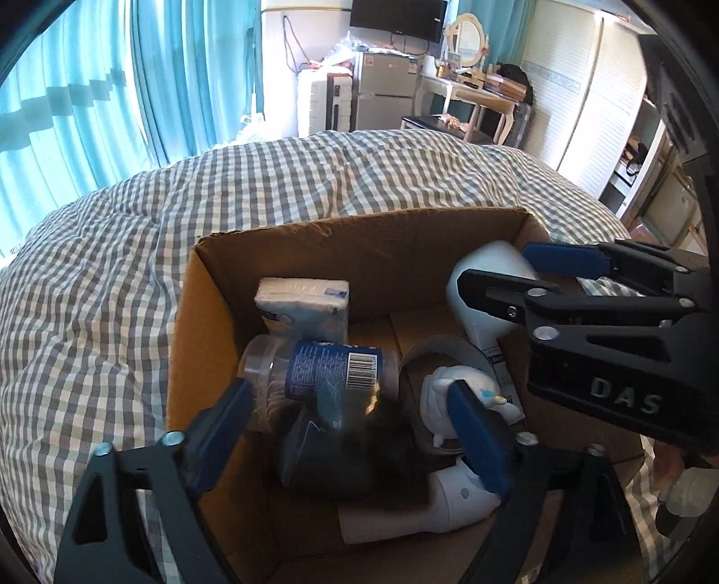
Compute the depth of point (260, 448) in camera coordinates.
About 16.5 centimeters from the camera.

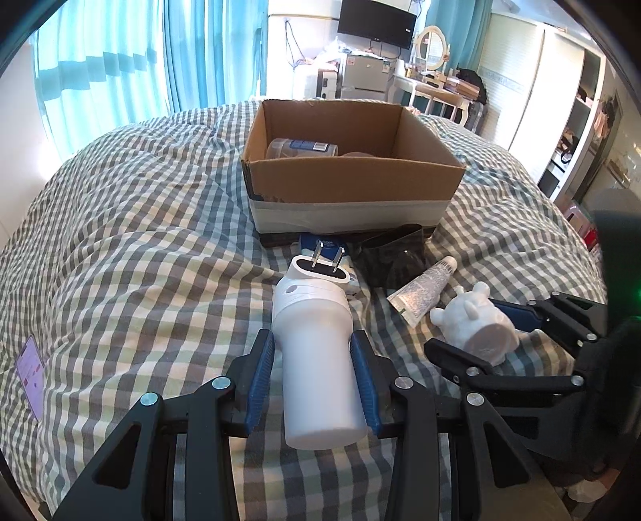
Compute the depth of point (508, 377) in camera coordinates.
About 8.4 centimeters from the camera.

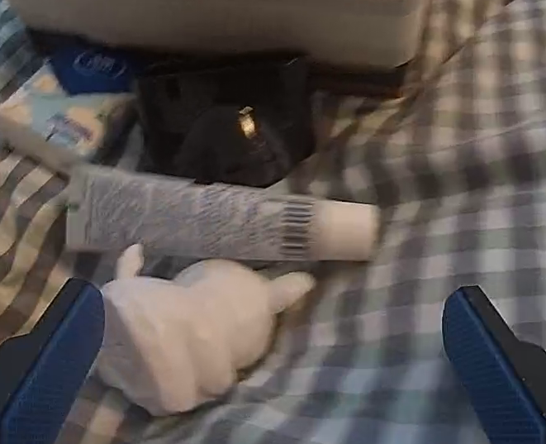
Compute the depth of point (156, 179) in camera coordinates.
About 17.6 centimeters from the camera.

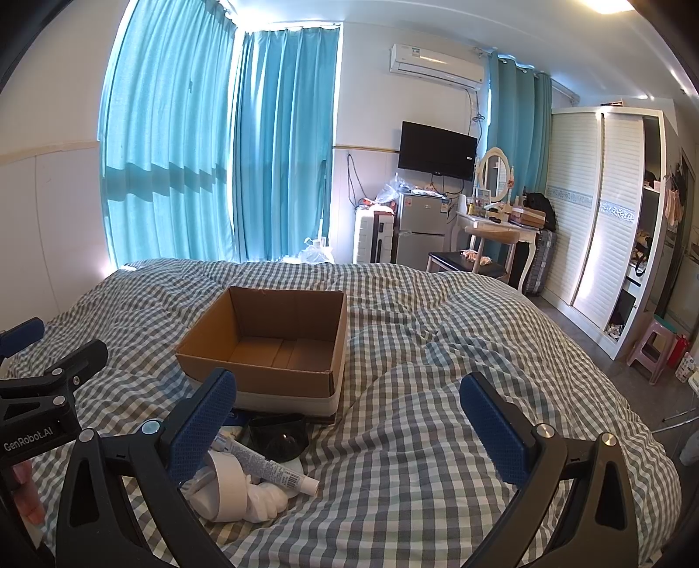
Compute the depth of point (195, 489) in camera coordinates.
About 18.0 centimeters from the camera.

